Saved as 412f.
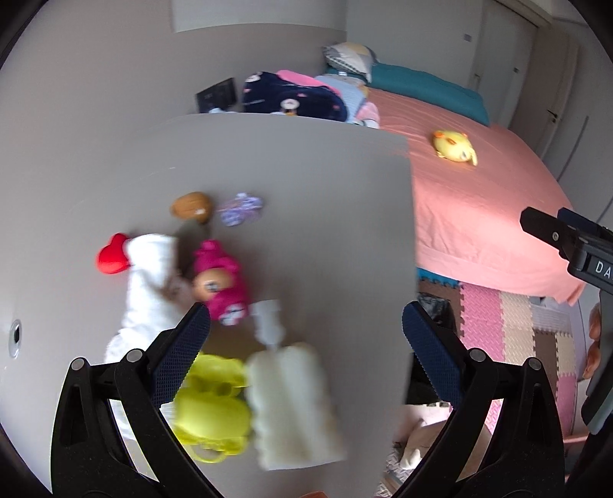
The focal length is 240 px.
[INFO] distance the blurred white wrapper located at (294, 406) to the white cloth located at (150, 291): 11.1 cm
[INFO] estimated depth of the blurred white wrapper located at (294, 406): 11.1 cm
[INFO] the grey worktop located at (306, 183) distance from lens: 27.5 cm
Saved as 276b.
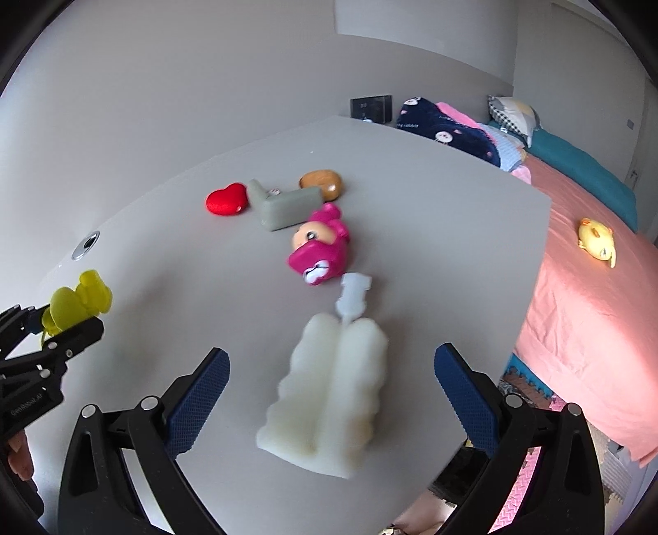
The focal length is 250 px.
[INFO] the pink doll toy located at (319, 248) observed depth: 15.8 cm
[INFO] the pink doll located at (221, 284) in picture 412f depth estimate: 15.1 cm
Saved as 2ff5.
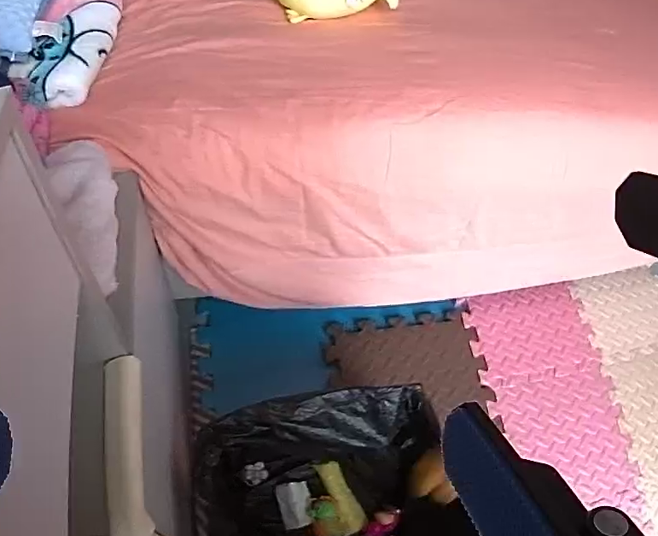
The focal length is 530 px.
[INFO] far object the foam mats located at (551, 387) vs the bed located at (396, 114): the foam mats
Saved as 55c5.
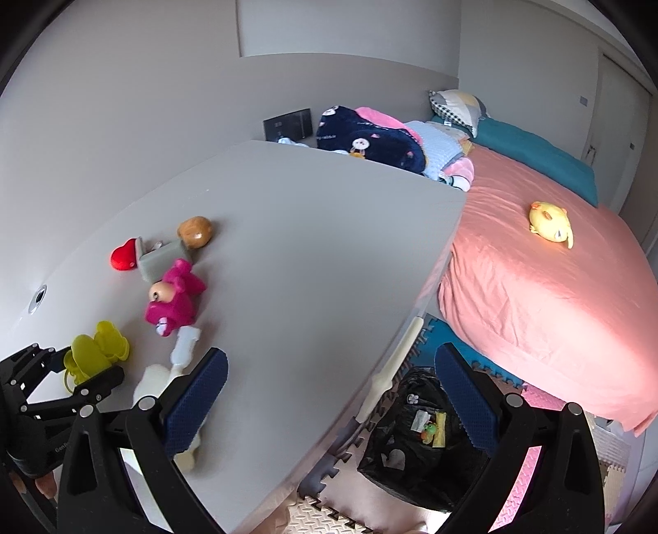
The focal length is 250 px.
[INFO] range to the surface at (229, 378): 15.8 cm
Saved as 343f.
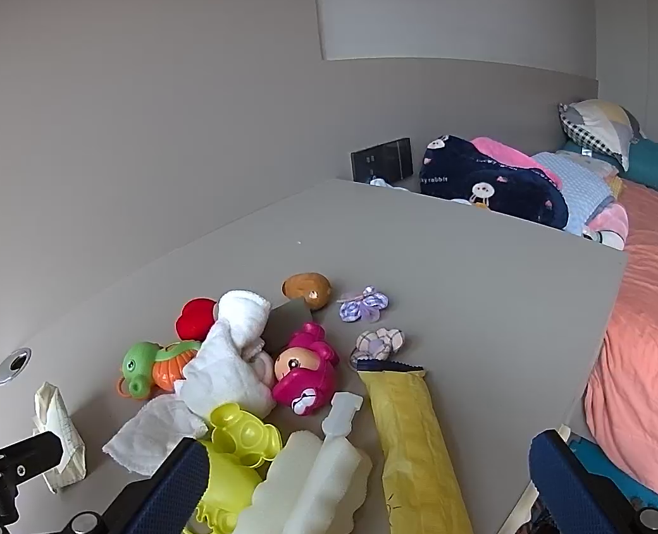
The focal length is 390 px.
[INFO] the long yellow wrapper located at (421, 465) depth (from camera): 17.5 cm
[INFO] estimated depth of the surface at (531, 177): 64.3 cm
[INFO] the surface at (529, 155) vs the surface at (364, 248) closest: the surface at (364, 248)
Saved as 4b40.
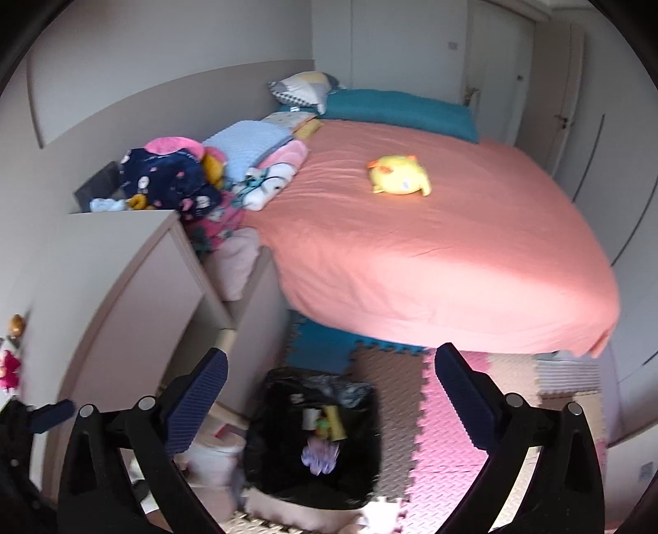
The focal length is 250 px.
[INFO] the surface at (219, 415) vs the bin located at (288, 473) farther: the bin located at (288, 473)
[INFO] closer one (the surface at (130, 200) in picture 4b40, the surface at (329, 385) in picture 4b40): the surface at (130, 200) in picture 4b40
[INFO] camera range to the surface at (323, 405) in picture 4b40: 77.6 cm
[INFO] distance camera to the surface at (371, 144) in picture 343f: 73.7 cm
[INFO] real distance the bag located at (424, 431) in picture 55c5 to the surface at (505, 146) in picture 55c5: 176.6 cm
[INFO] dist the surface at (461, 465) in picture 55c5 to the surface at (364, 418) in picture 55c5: 35.9 cm
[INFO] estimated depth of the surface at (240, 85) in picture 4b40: 101.6 cm
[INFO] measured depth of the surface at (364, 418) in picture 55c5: 69.8 cm
